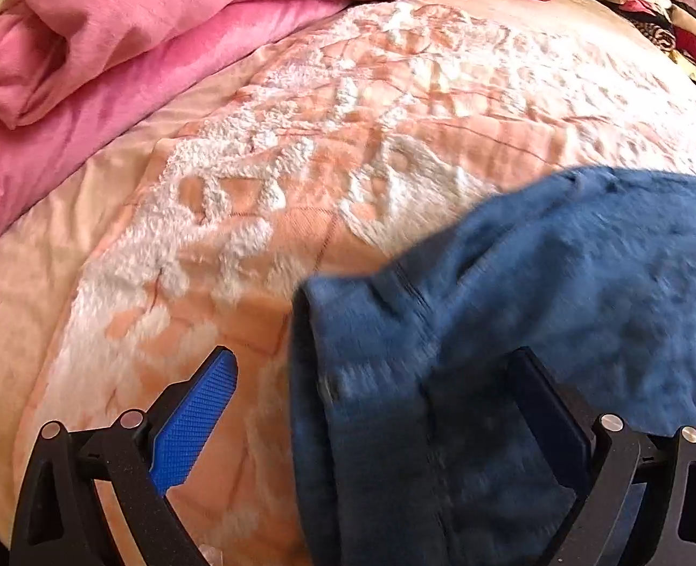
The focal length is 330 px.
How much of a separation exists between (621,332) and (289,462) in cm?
15.3

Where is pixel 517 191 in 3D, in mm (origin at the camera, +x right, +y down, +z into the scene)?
(64, -34, 111)

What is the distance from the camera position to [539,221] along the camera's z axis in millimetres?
130

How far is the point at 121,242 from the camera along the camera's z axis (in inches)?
6.65

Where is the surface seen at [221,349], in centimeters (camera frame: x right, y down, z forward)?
(-4.3, 2.3, 10.5)

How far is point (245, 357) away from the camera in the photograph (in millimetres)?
136

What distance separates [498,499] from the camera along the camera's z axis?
0.284 feet

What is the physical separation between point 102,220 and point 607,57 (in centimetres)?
61.8

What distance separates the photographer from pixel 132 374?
0.437ft

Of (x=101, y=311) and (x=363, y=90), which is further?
(x=363, y=90)

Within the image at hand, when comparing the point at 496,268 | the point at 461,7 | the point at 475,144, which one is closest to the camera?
the point at 496,268

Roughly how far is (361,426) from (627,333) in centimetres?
12.5

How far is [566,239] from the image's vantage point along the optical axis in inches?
5.15

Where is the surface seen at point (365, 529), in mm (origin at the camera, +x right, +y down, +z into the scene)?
(4, 79, 85)

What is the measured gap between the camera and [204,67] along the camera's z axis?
0.895 feet

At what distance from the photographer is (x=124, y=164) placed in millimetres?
212

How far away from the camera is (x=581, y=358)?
109mm

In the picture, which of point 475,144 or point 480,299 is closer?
point 480,299

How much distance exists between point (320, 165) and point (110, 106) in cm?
22.9

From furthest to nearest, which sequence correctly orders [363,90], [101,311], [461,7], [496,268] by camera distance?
[461,7] > [363,90] > [101,311] > [496,268]

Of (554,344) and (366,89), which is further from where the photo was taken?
(366,89)

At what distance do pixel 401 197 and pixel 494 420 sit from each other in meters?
0.114

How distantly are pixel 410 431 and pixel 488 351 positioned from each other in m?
0.041
